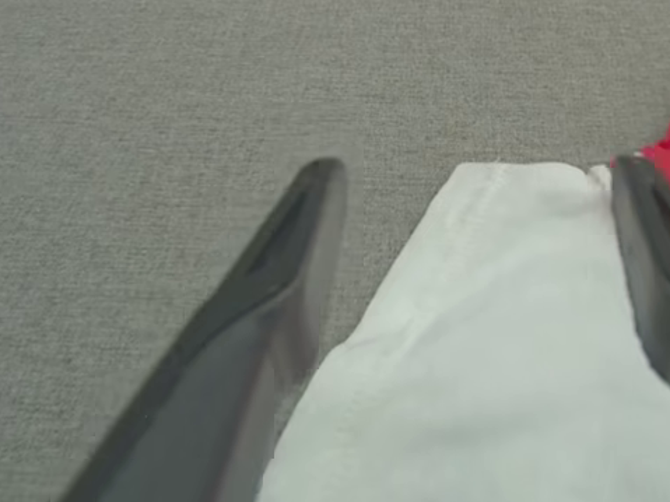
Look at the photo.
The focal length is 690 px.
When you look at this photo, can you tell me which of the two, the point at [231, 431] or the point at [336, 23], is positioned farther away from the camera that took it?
point at [336, 23]
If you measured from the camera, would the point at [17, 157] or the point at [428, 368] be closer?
point at [428, 368]
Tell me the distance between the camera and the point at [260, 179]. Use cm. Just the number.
22.9
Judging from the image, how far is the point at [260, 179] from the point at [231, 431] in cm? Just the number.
16.1
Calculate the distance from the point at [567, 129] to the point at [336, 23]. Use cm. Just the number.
10.9
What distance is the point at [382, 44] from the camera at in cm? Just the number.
26.6
